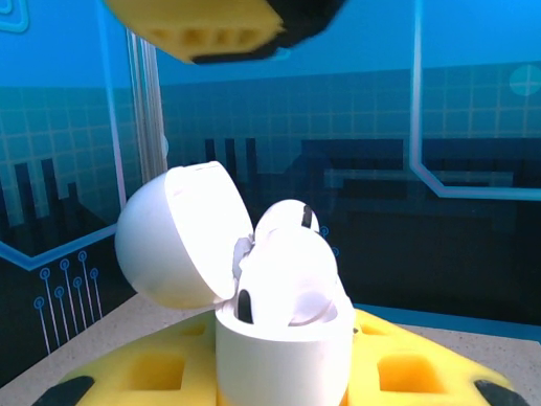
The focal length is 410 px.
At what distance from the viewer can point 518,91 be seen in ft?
1.90

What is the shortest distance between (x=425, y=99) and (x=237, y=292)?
0.64 m

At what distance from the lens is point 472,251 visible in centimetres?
65.8

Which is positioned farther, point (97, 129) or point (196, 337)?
point (97, 129)

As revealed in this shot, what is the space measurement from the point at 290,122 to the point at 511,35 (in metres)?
0.36

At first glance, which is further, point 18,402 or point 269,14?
point 18,402

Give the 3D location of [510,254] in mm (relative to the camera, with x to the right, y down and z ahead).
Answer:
(379, 82, 639)

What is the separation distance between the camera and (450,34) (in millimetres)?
592

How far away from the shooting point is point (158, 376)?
71 mm

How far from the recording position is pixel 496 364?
55.0 centimetres

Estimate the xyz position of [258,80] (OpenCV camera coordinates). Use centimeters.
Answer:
(-2.0, -22.0, 72.0)

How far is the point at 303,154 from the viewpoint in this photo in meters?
0.72

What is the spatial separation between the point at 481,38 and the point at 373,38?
0.16 m

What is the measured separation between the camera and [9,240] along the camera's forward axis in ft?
1.87

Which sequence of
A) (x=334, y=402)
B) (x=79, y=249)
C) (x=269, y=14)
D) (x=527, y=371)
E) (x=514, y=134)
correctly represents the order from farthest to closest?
(x=79, y=249)
(x=514, y=134)
(x=527, y=371)
(x=269, y=14)
(x=334, y=402)

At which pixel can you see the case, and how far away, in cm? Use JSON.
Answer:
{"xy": [282, 376], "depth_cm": 5.4}

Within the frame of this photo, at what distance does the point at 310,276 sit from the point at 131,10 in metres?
0.11

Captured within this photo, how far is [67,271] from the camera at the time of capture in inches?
26.15
